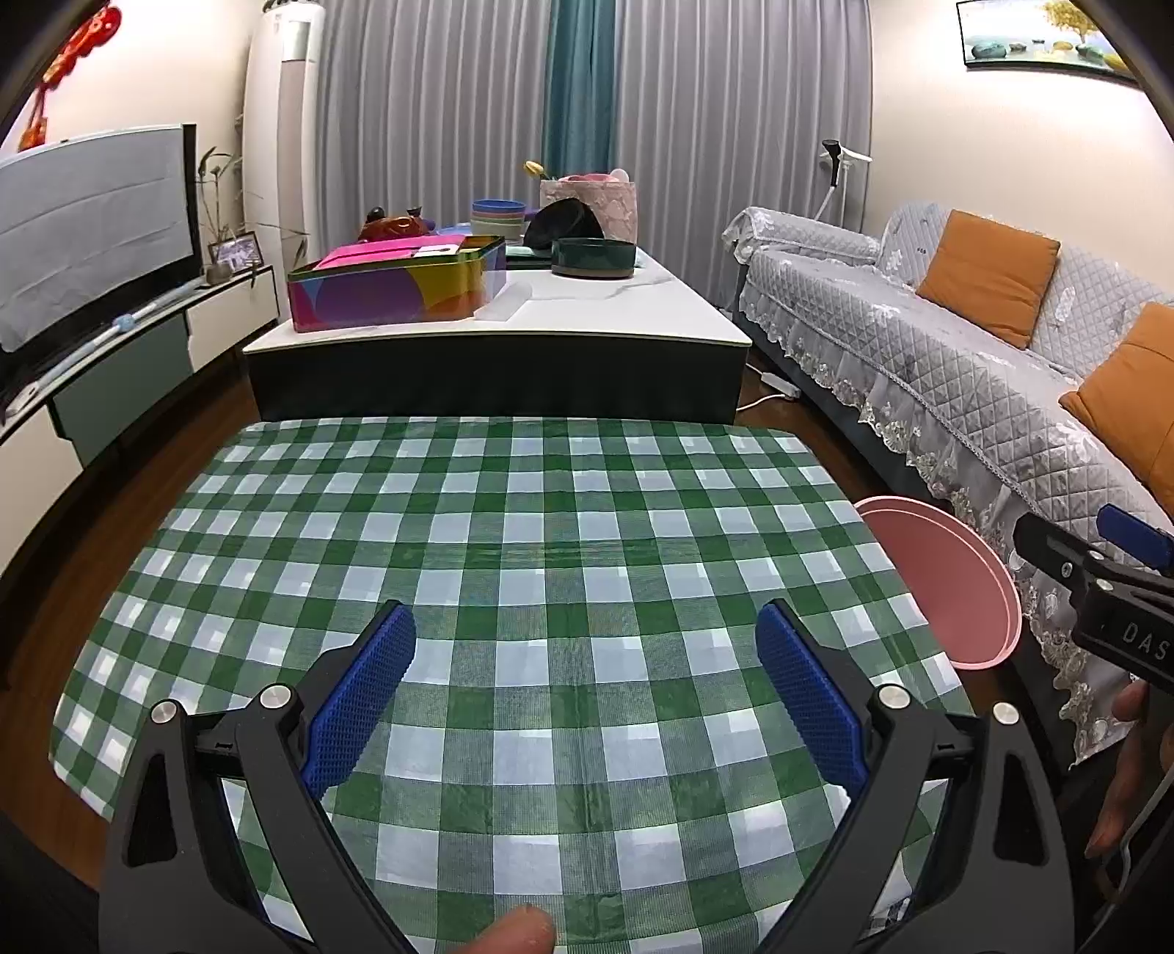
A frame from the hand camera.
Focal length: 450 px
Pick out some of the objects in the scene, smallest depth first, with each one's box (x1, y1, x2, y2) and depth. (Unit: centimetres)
1. colorful rectangular box: [288, 235, 506, 332]; 42.8 cm
2. black bowl: [524, 197, 603, 253]; 75.0 cm
3. pink fabric basket: [540, 177, 638, 244]; 83.9 cm
4. picture frame: [208, 231, 265, 275]; 124.3 cm

